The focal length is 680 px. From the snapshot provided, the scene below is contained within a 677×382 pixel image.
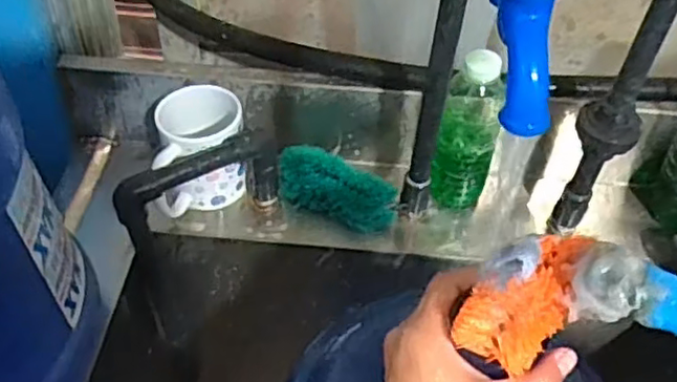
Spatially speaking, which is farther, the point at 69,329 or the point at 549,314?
the point at 69,329

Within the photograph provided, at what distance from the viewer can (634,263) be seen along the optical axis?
0.955 ft

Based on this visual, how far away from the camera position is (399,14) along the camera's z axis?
2.049 feet

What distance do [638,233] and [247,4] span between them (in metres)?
0.486

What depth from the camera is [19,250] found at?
43.1 cm

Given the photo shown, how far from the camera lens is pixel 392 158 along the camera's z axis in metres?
0.720

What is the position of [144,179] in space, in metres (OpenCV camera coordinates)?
(-0.171, -0.010, 0.599)

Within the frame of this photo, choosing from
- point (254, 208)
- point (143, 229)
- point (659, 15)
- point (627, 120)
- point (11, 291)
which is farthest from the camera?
point (254, 208)

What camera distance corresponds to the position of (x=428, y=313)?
368 mm

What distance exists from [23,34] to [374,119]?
0.363 metres

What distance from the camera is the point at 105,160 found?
2.405ft

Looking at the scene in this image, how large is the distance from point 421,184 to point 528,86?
357 millimetres

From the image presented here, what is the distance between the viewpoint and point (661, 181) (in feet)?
2.217

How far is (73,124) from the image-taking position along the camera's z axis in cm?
73.7

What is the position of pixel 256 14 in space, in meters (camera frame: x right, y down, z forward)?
(-0.094, -0.202, 0.776)

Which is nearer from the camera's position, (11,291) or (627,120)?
(11,291)

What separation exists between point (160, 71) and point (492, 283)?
454 millimetres

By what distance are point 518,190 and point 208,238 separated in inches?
12.68

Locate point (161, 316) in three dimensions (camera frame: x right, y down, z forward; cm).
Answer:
(-19.1, 13.5, 73.4)

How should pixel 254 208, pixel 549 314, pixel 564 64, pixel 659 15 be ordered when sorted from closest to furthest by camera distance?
1. pixel 549 314
2. pixel 659 15
3. pixel 254 208
4. pixel 564 64

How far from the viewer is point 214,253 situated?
27.34 inches

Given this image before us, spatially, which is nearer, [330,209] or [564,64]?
[330,209]

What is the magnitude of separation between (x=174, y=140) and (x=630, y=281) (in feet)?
1.435
